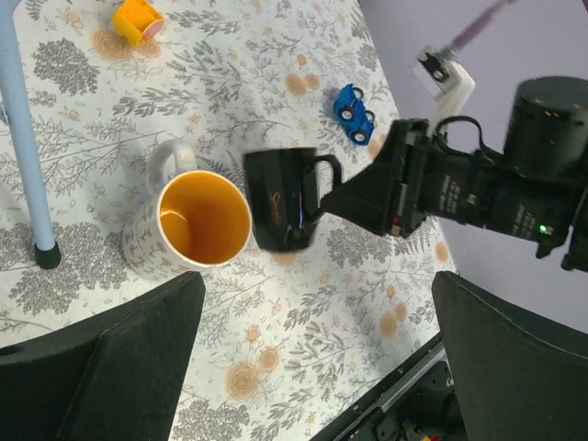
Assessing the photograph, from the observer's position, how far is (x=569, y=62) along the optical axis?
0.59 meters

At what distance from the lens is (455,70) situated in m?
0.29

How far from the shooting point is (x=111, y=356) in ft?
0.28

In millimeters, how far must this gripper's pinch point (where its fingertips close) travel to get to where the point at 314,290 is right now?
406

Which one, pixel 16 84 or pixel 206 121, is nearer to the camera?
pixel 16 84

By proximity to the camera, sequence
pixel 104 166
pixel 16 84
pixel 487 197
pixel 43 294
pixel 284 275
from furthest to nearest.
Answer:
1. pixel 284 275
2. pixel 104 166
3. pixel 43 294
4. pixel 487 197
5. pixel 16 84

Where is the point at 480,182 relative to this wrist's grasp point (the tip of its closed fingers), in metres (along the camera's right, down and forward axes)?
(0.132, -0.050, 0.143)

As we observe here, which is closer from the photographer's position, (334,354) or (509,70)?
(334,354)

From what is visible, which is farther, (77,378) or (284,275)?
(284,275)

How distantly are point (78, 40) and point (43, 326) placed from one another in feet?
0.98

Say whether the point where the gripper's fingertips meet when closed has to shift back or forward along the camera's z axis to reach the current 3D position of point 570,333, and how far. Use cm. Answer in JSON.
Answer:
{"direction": "back", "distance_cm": 6.7}

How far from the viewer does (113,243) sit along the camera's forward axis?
0.41 meters

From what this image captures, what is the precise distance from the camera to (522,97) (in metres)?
0.24

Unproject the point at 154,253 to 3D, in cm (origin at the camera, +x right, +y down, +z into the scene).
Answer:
(-11.9, 2.8, 35.0)

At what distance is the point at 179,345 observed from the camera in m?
0.12

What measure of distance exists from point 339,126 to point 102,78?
354mm

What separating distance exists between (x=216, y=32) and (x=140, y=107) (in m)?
0.17

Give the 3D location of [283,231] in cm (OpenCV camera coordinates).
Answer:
(-1.0, 1.1, 40.8)

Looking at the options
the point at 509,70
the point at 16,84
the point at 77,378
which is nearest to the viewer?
the point at 77,378

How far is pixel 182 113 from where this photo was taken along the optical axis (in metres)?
0.50

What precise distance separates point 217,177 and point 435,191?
19.2 cm

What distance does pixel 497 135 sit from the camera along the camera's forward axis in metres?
0.70

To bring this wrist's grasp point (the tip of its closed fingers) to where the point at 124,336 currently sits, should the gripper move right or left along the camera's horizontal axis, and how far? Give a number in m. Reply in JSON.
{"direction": "left", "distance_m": 0.048}

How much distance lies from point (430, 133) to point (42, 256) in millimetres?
347

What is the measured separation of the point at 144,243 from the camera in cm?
35.6

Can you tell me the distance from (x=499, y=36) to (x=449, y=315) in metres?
0.71

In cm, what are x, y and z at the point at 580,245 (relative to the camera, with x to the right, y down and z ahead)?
(19.5, 1.7, 25.2)
